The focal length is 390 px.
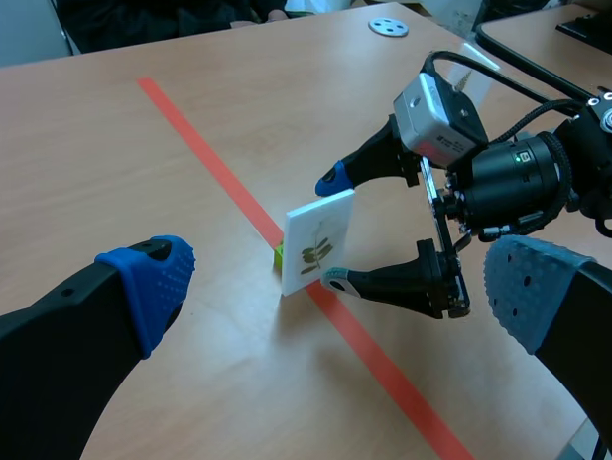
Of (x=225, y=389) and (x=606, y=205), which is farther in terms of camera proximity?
(x=225, y=389)

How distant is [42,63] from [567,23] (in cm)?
97.3

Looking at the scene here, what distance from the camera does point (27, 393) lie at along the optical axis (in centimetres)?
6.4

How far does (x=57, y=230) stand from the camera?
1.110 ft

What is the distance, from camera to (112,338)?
0.085 m

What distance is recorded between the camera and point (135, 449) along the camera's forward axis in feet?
0.797

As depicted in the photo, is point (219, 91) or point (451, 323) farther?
point (219, 91)

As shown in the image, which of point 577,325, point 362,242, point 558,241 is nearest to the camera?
point 577,325

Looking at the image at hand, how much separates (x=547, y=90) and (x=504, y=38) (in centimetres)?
18.6

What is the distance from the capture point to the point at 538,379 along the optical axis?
0.996 feet

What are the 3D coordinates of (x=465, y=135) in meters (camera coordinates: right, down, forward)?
(0.087, -0.051, 0.211)

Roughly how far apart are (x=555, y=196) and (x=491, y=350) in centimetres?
14.9

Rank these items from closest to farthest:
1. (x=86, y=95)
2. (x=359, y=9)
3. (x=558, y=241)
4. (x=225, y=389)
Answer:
(x=225, y=389)
(x=558, y=241)
(x=86, y=95)
(x=359, y=9)

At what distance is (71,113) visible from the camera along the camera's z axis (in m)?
0.437

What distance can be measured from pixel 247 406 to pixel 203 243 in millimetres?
145

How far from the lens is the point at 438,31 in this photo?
0.696 meters

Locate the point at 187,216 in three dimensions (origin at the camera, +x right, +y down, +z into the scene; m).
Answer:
(-0.110, -0.013, 0.366)

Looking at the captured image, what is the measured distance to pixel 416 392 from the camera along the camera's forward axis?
11.25 inches

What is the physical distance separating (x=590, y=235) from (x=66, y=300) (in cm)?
48.8

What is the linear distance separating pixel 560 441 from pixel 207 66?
55.4 cm

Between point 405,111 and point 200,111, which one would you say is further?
point 200,111

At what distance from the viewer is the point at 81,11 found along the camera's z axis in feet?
2.343

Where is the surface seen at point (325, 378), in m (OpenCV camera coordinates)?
(0.015, 0.109, 0.286)
